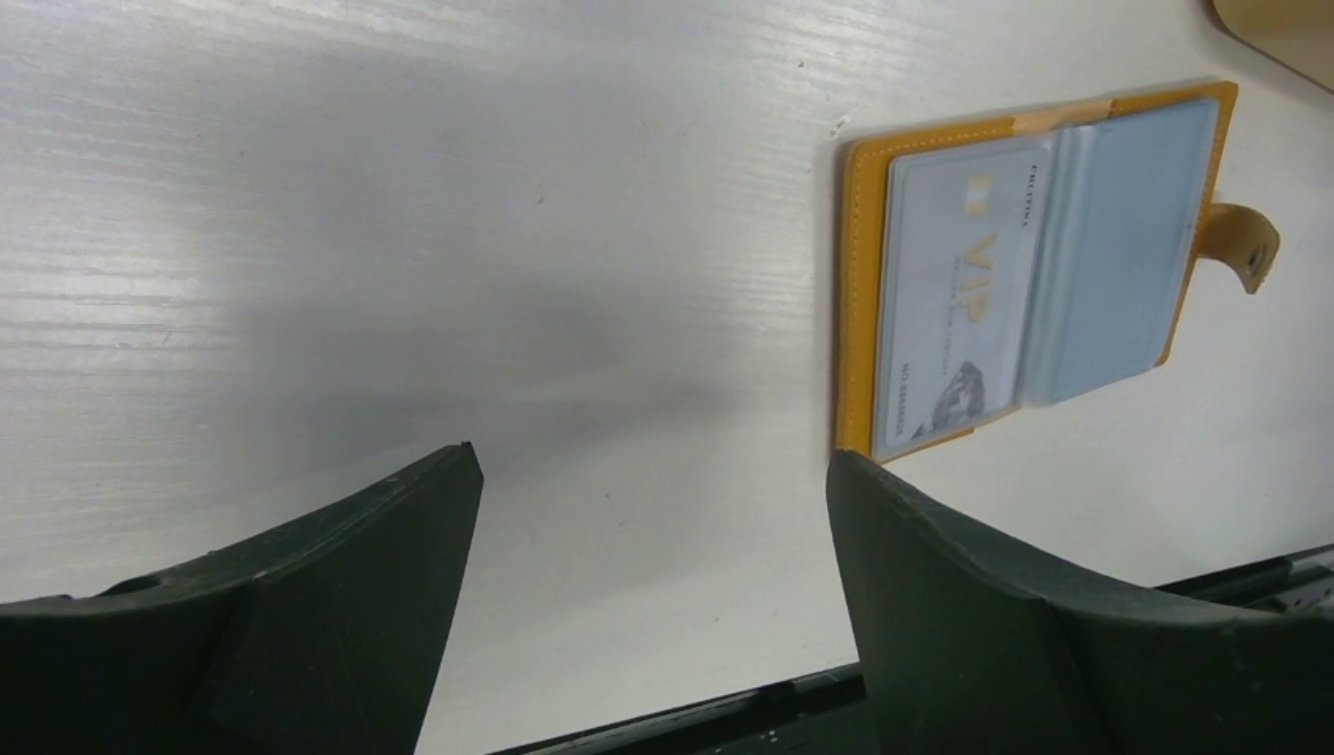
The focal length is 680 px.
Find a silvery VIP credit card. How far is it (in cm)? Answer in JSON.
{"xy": [965, 189], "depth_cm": 18.9}
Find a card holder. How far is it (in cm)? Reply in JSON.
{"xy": [1031, 219], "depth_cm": 20.4}
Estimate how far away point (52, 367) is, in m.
0.126
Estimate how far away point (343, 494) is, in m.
0.158
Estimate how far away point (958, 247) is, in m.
0.196
